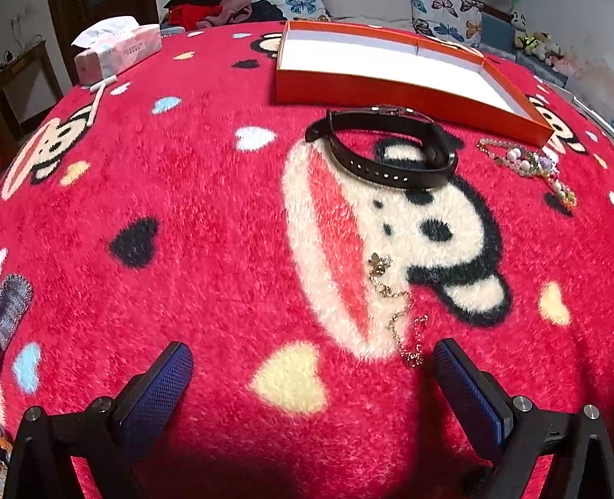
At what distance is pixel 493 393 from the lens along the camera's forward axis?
0.067m

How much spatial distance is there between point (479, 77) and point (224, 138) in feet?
1.258

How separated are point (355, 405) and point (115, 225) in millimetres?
163

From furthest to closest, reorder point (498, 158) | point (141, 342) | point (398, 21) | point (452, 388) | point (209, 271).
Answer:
point (398, 21) → point (498, 158) → point (209, 271) → point (141, 342) → point (452, 388)

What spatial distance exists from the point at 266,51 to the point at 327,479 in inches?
16.03

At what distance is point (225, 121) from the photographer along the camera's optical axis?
204 millimetres

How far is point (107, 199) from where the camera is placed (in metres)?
0.159

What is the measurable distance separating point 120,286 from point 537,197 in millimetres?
298

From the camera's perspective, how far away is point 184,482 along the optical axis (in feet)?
0.265

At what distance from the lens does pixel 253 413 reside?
0.329ft

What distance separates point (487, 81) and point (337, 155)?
0.342m

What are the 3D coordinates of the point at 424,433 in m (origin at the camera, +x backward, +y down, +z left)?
(-0.095, 0.076, -0.049)

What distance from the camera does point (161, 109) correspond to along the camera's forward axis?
22.1 cm

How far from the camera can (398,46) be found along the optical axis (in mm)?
317

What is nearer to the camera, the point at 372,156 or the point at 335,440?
the point at 335,440

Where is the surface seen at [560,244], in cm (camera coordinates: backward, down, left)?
(-15.2, -0.5, -18.6)

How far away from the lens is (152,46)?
1.042ft

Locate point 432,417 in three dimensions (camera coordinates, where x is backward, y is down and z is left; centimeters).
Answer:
(-9.9, 7.1, -5.3)

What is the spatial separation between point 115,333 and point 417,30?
207.6 cm

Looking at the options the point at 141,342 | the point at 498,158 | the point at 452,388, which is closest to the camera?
the point at 452,388

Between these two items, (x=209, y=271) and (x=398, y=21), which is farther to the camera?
(x=398, y=21)

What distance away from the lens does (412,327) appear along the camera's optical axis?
121 millimetres

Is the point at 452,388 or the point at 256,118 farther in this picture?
the point at 256,118
